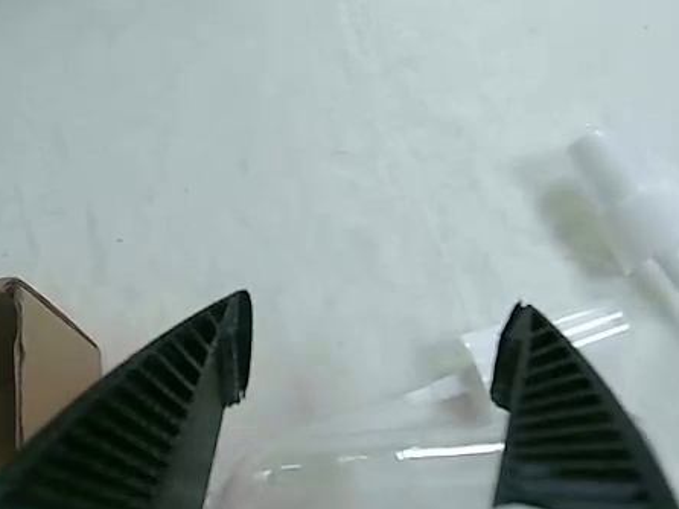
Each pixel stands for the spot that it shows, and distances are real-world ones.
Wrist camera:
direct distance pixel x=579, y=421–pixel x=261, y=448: 117 mm.
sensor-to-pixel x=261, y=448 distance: 198 mm.
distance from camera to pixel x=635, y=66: 253 mm.
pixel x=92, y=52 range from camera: 289 mm.
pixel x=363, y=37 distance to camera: 275 mm.
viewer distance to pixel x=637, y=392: 196 mm.
